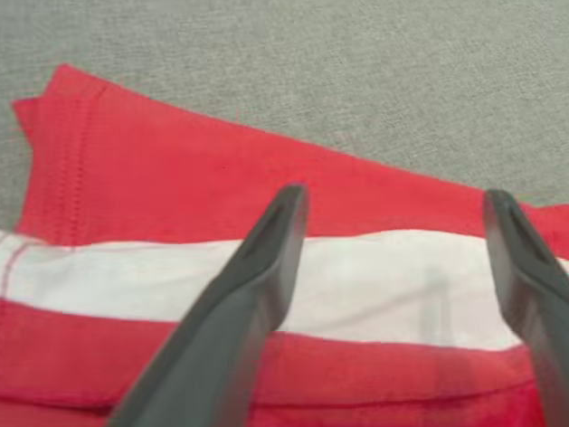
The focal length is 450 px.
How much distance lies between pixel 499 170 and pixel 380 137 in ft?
0.200

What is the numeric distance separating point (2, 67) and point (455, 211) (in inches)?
7.62

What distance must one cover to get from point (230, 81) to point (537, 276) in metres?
0.167

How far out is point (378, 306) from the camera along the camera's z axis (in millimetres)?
125

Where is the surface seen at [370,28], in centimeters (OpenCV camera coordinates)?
(4.6, -10.2, 23.1)

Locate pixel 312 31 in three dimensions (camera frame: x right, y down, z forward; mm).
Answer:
(14, -95, 225)

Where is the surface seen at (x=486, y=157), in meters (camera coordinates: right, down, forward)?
(0.097, -0.027, 0.199)

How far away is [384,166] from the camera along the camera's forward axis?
0.174m

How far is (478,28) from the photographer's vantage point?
24.1 cm

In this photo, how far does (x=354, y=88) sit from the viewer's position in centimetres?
21.0

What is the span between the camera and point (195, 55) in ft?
0.693

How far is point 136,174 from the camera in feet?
0.519

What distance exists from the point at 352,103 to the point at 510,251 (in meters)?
0.143

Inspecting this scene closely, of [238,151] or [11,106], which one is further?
[11,106]

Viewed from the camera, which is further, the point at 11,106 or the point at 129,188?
the point at 11,106

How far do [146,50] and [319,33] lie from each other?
3.27 inches

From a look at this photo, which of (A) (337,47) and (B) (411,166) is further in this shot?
(A) (337,47)

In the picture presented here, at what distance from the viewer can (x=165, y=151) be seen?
16.3 centimetres

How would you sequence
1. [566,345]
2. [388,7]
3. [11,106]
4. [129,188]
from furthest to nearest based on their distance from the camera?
[388,7] > [11,106] > [129,188] > [566,345]

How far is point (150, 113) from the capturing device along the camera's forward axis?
0.171 metres

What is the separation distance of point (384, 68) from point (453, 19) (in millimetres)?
69

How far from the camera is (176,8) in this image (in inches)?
8.87

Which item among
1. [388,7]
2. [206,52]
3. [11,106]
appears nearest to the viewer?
[11,106]
